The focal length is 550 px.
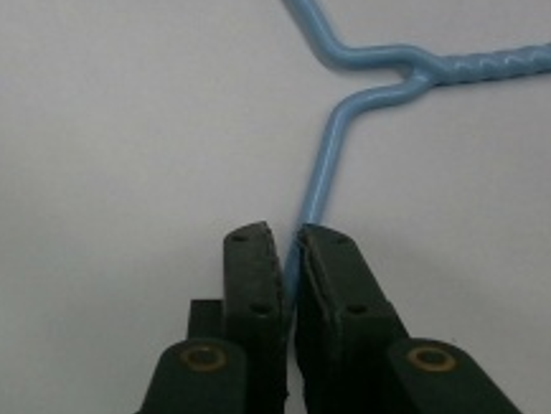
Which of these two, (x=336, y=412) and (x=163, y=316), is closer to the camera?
(x=336, y=412)

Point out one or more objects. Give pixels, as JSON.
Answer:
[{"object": "hanger", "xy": [410, 67]}]

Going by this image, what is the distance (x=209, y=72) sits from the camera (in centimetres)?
12.4

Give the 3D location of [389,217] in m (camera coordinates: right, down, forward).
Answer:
(0.023, 0.002, 0.115)

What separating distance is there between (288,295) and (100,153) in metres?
0.054

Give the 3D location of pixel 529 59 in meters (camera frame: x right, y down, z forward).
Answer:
(0.053, -0.031, 0.121)

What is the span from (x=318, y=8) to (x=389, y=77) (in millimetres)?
22

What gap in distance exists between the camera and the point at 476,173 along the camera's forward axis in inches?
4.60

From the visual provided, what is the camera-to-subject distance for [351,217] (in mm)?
115

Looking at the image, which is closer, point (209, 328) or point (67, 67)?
point (209, 328)

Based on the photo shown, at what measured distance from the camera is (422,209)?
0.115 metres

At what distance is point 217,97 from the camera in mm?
122

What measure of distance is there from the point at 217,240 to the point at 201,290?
0.011 meters

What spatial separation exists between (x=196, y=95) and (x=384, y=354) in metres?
0.076

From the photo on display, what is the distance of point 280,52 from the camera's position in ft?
0.409

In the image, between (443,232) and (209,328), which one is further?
(443,232)

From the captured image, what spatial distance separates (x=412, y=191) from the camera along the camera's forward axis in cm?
11.6

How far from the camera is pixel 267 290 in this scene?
77 mm
